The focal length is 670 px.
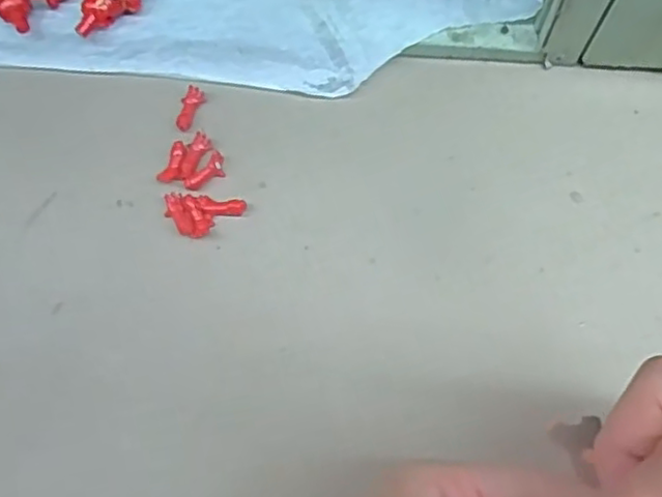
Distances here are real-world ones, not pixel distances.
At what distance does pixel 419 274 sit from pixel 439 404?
2.28 inches

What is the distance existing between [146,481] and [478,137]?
8.58 inches

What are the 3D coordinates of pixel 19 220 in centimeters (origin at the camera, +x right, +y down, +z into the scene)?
(-14.8, -1.4, 31.6)

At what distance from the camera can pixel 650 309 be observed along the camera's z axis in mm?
304

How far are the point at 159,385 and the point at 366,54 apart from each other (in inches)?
7.32

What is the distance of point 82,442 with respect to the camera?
0.287m

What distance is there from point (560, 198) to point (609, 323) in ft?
0.203

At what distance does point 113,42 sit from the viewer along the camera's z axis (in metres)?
0.337

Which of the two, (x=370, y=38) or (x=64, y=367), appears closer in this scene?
(x=64, y=367)

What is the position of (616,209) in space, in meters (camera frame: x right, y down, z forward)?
(0.134, -0.018, 0.320)

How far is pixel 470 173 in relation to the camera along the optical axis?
322 mm

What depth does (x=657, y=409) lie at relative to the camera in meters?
0.193

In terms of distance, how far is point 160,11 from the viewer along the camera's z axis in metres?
0.336

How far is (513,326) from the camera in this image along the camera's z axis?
302 mm

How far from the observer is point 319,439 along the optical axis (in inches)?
11.38

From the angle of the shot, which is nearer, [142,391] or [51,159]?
[142,391]

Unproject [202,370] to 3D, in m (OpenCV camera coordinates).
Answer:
(-0.057, 0.054, 0.297)

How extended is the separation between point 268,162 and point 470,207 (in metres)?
0.099

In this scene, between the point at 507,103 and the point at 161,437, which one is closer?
the point at 161,437

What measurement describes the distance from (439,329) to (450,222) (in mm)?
51

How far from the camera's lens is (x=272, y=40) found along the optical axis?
33.4 centimetres
